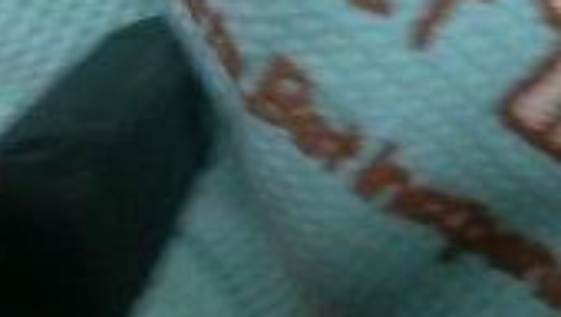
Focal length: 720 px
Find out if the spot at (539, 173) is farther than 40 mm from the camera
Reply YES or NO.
YES.
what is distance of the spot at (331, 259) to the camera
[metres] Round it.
0.09 m.
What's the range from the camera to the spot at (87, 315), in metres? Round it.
0.08 m.
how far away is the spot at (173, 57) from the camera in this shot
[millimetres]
88 mm.
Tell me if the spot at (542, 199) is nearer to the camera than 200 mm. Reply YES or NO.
YES.
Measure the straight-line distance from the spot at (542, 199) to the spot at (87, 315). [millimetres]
49 mm.
